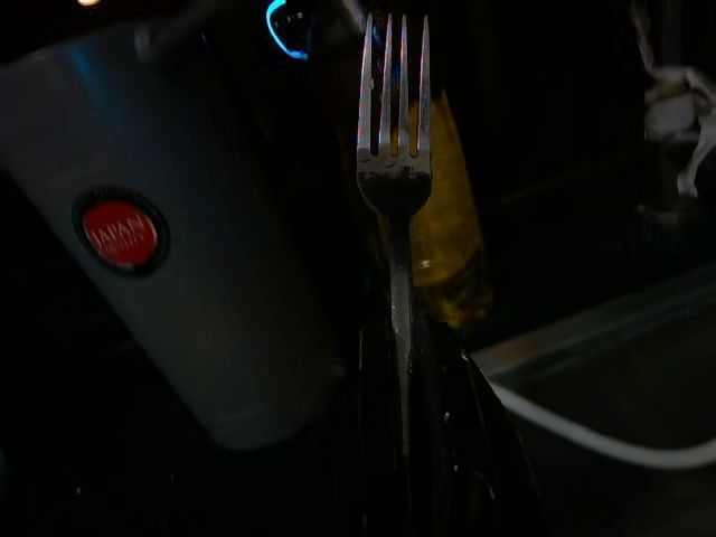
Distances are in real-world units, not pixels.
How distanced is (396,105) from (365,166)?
0.020 meters

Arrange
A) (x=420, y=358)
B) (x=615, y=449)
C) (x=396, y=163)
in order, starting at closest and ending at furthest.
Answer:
(x=420, y=358) < (x=396, y=163) < (x=615, y=449)

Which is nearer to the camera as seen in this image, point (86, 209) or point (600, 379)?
point (86, 209)

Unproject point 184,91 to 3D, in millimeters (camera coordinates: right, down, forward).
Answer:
(-86, -84, 212)

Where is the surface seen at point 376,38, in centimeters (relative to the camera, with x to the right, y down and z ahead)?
(0.3, -6.6, 12.9)

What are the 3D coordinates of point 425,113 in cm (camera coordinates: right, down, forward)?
(1.6, -4.1, 12.2)

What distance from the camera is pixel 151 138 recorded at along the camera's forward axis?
20.6 cm

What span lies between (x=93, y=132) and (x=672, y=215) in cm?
39.7

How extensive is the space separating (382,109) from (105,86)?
0.466 feet

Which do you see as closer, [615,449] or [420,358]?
[420,358]

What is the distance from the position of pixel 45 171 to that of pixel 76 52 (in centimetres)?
5.6

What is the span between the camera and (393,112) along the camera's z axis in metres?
0.122

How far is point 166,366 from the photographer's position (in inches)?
10.03

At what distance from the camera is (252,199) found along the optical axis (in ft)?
0.815

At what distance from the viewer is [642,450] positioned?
11.68 inches

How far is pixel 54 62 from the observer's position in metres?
0.187

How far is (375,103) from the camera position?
0.406 feet

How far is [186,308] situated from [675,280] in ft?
1.088

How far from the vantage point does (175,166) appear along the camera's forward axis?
0.213 metres

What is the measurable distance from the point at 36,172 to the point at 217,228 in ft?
0.274

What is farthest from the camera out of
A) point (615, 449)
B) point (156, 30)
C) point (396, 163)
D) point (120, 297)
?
point (615, 449)

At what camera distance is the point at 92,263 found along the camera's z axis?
22.5cm
